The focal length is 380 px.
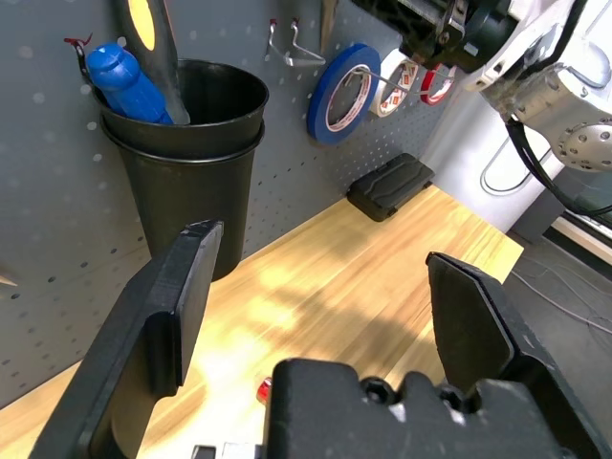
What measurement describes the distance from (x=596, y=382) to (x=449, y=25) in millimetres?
1375

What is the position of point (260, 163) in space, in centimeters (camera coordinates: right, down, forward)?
(-4.2, -7.1, 38.0)

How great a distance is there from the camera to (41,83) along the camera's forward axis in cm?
19.1

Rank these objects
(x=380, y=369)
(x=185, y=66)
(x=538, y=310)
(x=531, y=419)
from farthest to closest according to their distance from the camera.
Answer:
(x=538, y=310) → (x=380, y=369) → (x=185, y=66) → (x=531, y=419)

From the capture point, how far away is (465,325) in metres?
0.100

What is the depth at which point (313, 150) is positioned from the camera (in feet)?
1.479

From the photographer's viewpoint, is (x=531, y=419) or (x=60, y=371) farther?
(x=60, y=371)

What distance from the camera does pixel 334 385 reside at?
2.46 inches

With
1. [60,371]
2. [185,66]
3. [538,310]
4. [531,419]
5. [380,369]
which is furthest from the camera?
[538,310]

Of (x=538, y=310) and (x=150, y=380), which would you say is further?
(x=538, y=310)

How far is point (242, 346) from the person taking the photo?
0.441 m

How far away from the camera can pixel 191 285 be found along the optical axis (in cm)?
9.2

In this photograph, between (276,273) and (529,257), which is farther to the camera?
(529,257)

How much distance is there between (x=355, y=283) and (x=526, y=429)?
0.470 m

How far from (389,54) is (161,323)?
0.460 m

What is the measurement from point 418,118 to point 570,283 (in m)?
1.214

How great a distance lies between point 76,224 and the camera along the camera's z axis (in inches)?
9.82

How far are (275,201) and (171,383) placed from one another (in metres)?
0.382

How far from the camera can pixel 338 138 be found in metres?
0.448

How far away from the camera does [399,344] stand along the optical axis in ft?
1.526

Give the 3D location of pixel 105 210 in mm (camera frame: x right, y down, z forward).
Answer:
(-136, -16, 262)

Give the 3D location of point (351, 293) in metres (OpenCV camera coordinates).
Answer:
(0.066, 0.081, 0.515)

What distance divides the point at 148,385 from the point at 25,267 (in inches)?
8.25
